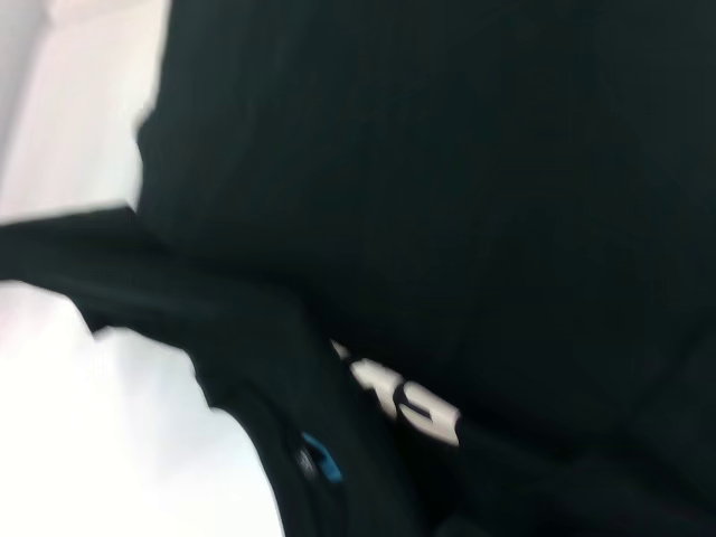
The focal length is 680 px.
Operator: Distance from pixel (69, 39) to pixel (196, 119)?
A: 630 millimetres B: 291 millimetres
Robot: B: 291 millimetres
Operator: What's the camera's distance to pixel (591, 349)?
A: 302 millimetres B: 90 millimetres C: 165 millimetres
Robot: A: 302 millimetres
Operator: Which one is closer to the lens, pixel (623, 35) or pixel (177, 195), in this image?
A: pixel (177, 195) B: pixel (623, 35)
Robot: B: pixel (623, 35)
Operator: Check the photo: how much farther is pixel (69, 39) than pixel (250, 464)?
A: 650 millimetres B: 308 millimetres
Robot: B: 308 millimetres
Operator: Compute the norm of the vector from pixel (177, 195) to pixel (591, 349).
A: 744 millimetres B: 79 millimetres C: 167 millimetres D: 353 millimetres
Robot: D: 353 millimetres
